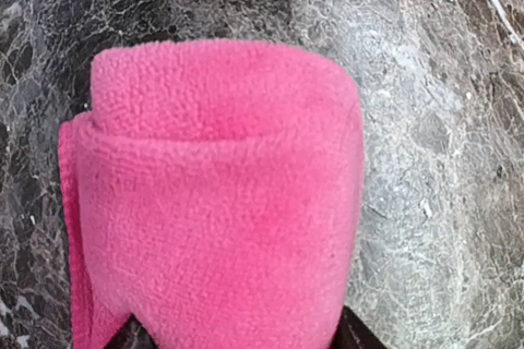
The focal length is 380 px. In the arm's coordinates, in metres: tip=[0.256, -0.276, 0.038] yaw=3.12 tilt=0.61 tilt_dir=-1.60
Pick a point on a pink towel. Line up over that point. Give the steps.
Pink towel: pixel (211, 166)
Where the gripper would land: (243, 327)
Error right in the image ≈ -0.005 m
Error up in the image ≈ 0.042 m
Image right, in the arm's axes = (cos(yaw), sin(yaw)) = (cos(3.12), sin(3.12)) = (-1.000, 0.022)
Image up, in the arm's axes = (-sin(yaw), cos(yaw)) = (-0.022, -1.000)
Move = error right × image right + error up × image up = -0.005 × (-1.000, 0.022) + 0.042 × (-0.022, -1.000) = (0.004, -0.042) m
New position = tip + move = (0.256, -0.276) + (0.004, -0.042) = (0.260, -0.318) m
Length of the move = √(0.004² + (-0.042)²) = 0.042 m
Lined up to begin with (within 0.02 m)? 0.042 ≥ 0.02, so no
